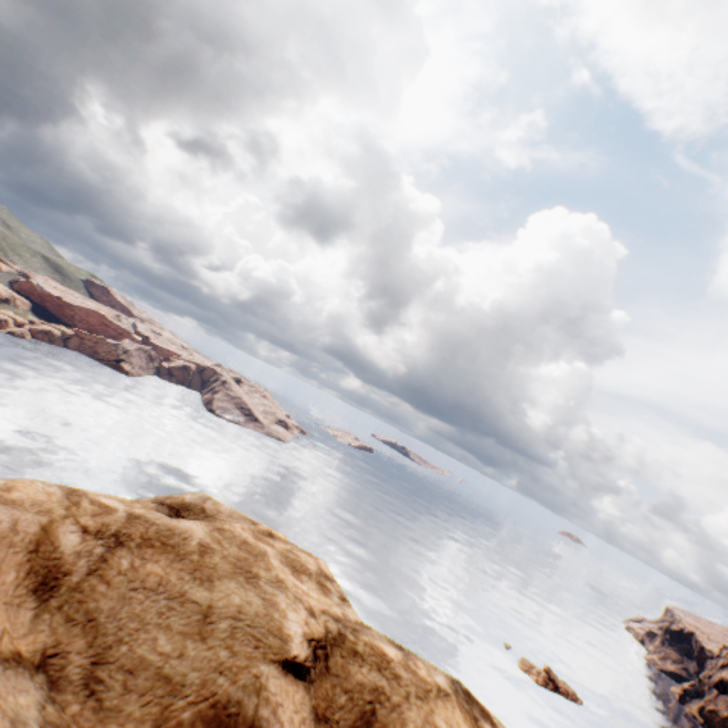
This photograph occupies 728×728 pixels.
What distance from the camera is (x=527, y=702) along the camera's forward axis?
7023 centimetres

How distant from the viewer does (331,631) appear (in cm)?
424

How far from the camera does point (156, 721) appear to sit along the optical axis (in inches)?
118

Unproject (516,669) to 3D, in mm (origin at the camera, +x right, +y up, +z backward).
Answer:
(24409, -49399, -79452)

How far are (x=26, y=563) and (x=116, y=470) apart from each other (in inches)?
3307

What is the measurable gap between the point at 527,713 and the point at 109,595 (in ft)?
268

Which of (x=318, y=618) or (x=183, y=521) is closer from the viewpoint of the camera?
(x=318, y=618)

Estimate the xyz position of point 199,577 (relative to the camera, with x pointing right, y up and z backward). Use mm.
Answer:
(-1485, -1937, -4375)

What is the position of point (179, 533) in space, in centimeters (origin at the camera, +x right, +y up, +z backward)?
(-184, -170, -482)

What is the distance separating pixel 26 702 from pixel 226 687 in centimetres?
114

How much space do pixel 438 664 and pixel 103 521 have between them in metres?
76.5

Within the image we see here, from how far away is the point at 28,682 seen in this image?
115 inches

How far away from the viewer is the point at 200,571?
4445mm

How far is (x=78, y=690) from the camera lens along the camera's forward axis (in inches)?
122

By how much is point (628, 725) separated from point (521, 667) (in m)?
18.9

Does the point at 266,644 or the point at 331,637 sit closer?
the point at 266,644

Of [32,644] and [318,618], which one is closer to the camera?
[32,644]

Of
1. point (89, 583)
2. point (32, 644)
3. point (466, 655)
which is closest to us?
point (32, 644)

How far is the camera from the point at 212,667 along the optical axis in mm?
3404

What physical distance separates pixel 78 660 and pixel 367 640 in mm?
2262

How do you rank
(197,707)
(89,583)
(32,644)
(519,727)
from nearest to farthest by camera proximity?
(197,707) → (32,644) → (89,583) → (519,727)

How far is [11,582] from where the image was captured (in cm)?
360

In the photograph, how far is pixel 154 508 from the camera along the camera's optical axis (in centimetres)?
562
